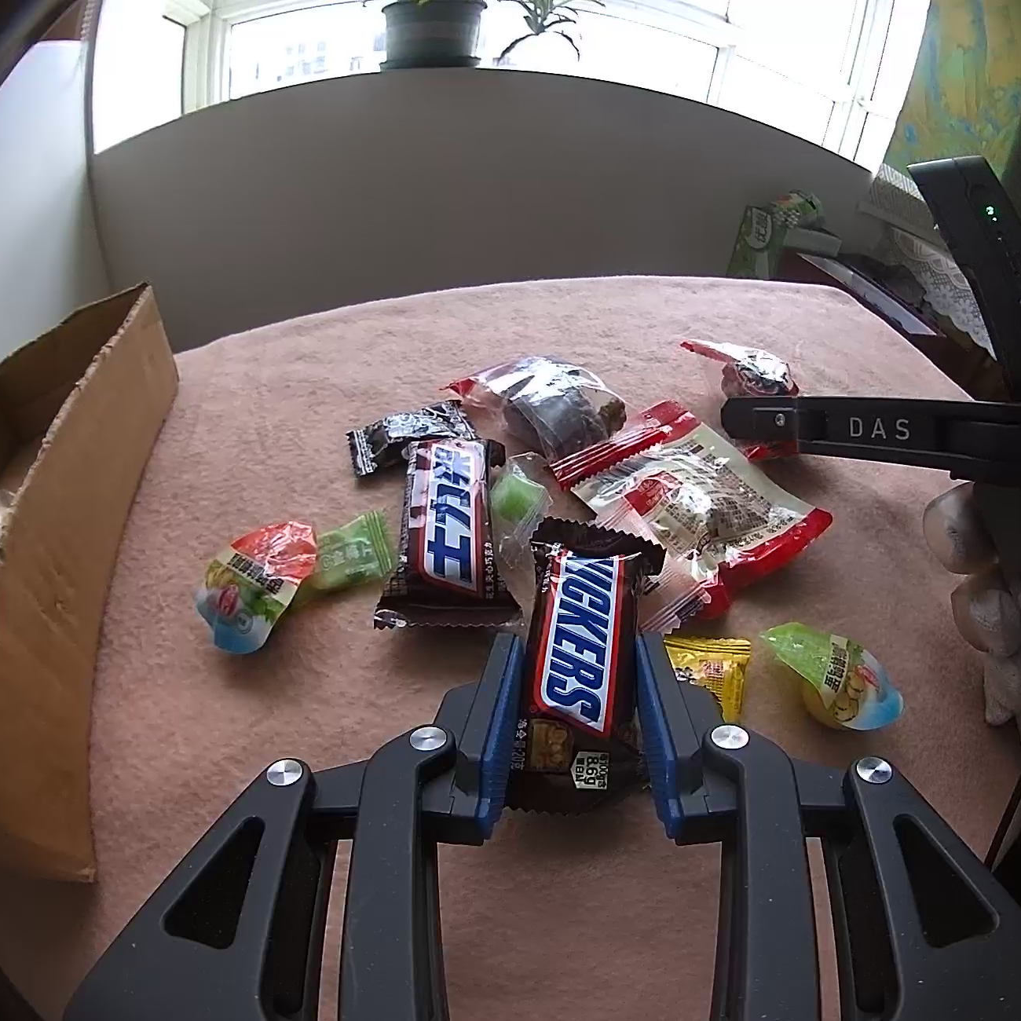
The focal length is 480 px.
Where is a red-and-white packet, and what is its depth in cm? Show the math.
Location: (703, 501)
Endpoints: (618, 432), (774, 569)
Apparent span = sqrt((774 - 618)^2 + (569 - 432)^2) = 208 px
Actual span: about 7.6 cm
Depth = focal length * actual span / apparent span = 480 * 7.6 / 208 = 17.5 cm
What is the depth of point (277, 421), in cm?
18.3
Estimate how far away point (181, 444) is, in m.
0.165
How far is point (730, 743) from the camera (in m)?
0.075
